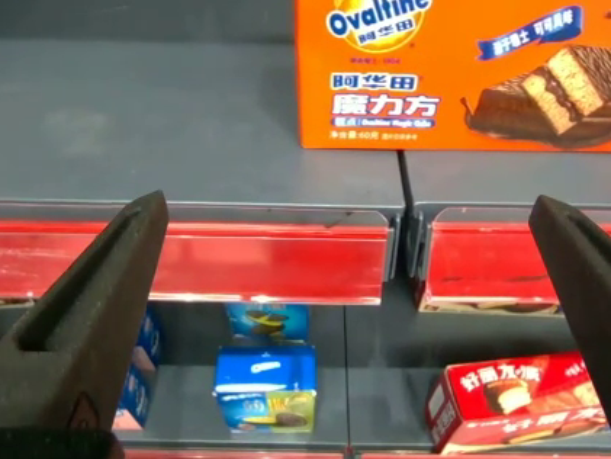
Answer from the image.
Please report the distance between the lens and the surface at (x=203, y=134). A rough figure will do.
0.25 metres.
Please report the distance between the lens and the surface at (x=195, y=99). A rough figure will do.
0.27 metres.
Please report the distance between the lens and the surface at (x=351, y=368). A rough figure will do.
0.60 metres.
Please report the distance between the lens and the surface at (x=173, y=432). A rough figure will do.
0.55 metres.
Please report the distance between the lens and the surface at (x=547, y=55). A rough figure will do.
0.20 metres.
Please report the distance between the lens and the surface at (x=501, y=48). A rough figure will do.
0.19 metres.
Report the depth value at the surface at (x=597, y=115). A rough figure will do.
0.22 metres.
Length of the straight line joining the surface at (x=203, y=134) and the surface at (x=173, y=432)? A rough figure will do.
0.42 metres.
